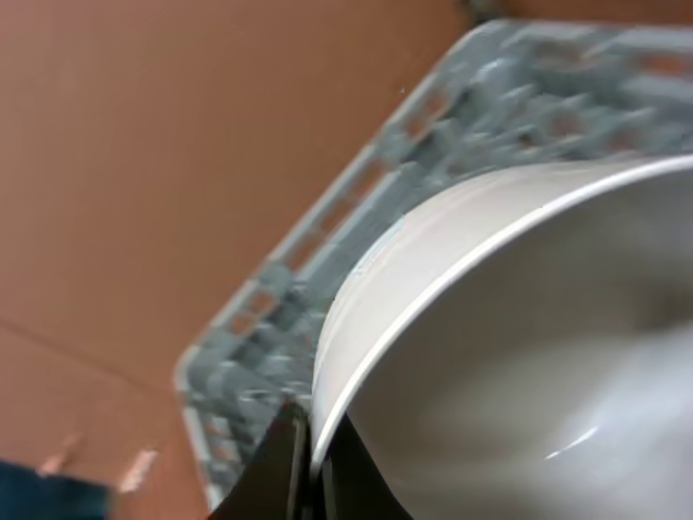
lens-to-rack @ [269, 312] distance: 518 millimetres
d(the rack @ [269, 312], point [381, 98]): 311 millimetres
point [680, 114]–point [111, 447] distance: 686 millimetres
estimated depth of point [680, 114]: 366 millimetres
